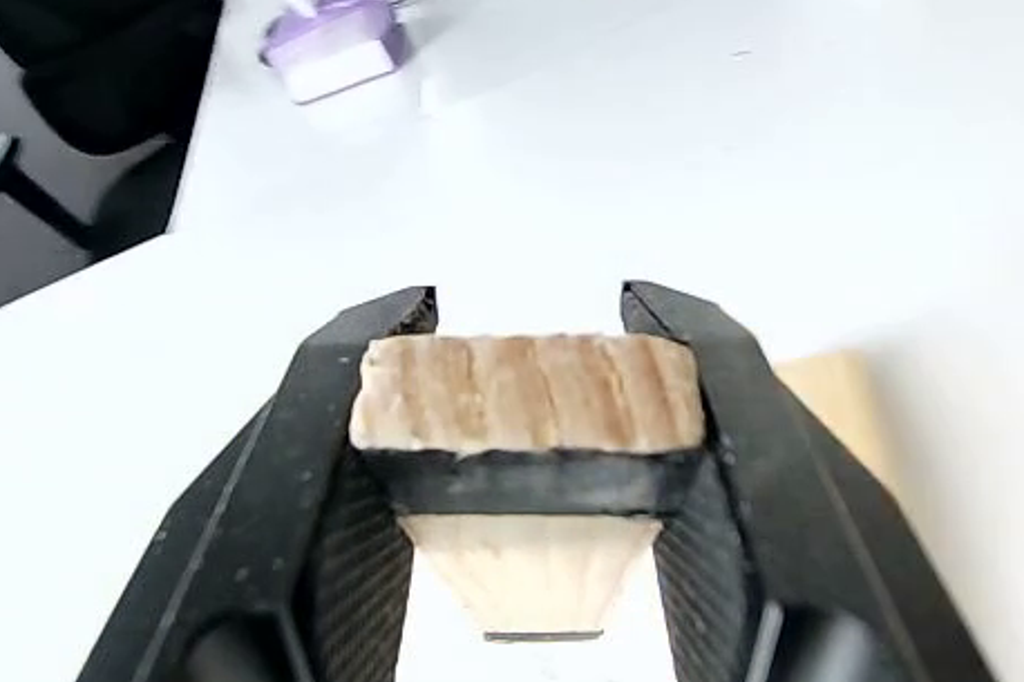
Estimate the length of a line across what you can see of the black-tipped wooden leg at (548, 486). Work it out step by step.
Actual span ≈ 2.9 cm
Opposite edges: (390, 486), (685, 486)
Span in pixels = 685 - 390 = 295 px
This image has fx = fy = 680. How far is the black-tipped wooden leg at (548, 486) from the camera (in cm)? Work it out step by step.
Distance from the camera = focal length * actual span / span in pixels = 680 * 2.9 / 295 = 6.7 cm
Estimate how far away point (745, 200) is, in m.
0.327
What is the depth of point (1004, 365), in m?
0.227
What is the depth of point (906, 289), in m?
0.262
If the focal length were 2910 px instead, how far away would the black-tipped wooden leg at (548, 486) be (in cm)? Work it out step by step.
Distance from the camera = focal length * actual span / span in pixels = 2910 * 2.9 / 295 = 28.6 cm
